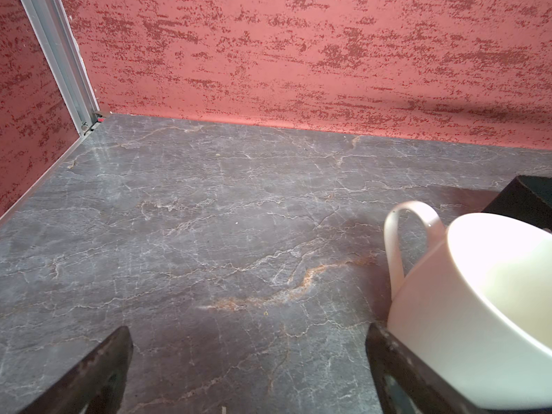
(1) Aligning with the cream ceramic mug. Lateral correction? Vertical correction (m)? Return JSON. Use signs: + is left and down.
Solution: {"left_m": -0.102, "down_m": -0.004}
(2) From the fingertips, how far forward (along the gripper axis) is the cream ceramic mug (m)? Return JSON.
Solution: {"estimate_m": 0.007}
